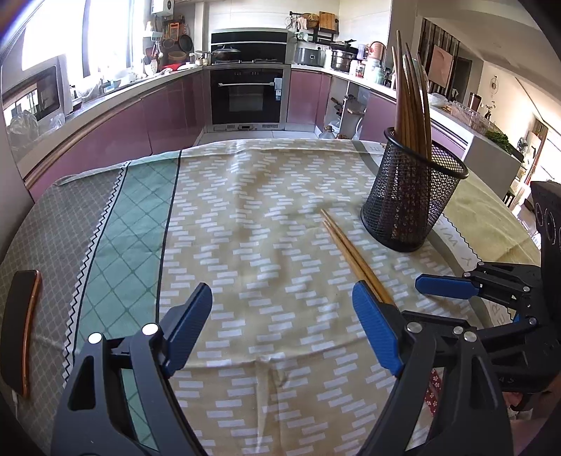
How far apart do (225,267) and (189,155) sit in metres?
0.182

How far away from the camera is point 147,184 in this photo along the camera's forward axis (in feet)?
0.752

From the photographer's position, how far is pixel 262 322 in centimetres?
13.7

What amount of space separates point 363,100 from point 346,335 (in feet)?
5.276

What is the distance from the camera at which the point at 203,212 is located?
0.207 m

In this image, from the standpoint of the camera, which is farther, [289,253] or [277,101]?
[277,101]

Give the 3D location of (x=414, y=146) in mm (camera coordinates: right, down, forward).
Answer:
(132, -80, 176)

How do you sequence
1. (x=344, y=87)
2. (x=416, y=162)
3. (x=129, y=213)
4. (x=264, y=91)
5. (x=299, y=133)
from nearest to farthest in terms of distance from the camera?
(x=416, y=162), (x=129, y=213), (x=344, y=87), (x=264, y=91), (x=299, y=133)

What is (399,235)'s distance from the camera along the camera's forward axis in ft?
0.601

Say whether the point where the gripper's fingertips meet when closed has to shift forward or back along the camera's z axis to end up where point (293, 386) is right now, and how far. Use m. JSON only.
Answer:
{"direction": "back", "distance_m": 0.024}

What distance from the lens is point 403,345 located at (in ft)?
0.205

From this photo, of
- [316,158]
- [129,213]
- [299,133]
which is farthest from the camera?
[299,133]

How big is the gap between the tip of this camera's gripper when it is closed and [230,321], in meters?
0.046

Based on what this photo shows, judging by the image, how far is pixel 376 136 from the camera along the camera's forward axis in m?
1.134

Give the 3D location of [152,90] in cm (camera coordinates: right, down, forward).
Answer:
(-67.3, -70.7, 80.4)

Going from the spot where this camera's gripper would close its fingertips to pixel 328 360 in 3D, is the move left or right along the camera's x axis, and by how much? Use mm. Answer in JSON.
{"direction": "right", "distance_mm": 31}

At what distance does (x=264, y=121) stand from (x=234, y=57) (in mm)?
842

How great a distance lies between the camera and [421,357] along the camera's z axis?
0.050 metres

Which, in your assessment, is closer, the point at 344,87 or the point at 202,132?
the point at 344,87

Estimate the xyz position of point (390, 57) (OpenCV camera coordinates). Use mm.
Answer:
(882, -1377, 1181)

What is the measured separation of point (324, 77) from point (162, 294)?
2.339 m

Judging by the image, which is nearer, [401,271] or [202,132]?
[401,271]

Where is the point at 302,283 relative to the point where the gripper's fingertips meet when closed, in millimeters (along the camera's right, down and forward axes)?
(16, 9, 31)

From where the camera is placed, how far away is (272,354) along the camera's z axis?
4.77 inches

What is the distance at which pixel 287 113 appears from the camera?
2.144 meters

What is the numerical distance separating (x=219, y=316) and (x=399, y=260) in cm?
16.6

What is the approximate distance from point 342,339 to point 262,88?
2.339 metres
